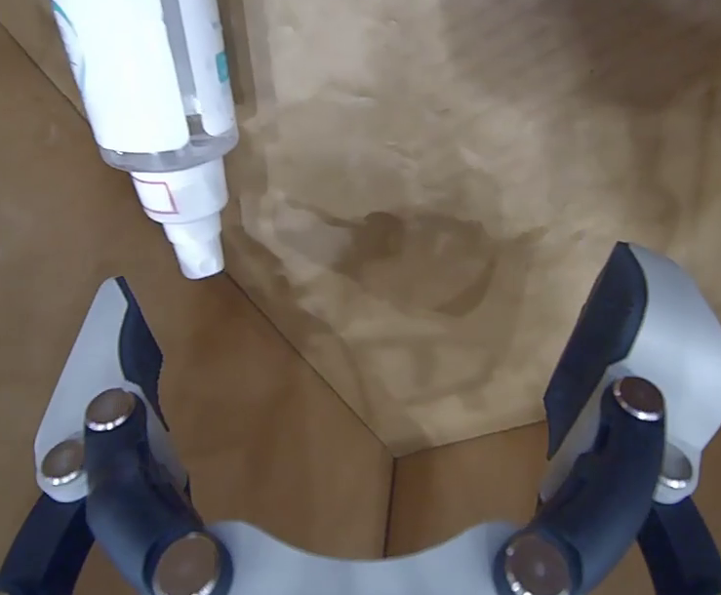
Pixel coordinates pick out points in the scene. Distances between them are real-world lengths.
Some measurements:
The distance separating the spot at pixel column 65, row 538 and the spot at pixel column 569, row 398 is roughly 9.1 centimeters.
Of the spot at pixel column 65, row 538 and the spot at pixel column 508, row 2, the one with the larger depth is the spot at pixel column 508, row 2.
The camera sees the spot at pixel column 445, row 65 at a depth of 12.9 centimeters.
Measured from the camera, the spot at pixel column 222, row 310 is 20.4 centimeters away.
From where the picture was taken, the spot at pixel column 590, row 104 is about 12.8 centimeters away.
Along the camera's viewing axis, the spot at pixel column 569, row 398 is 9.3 centimeters out.
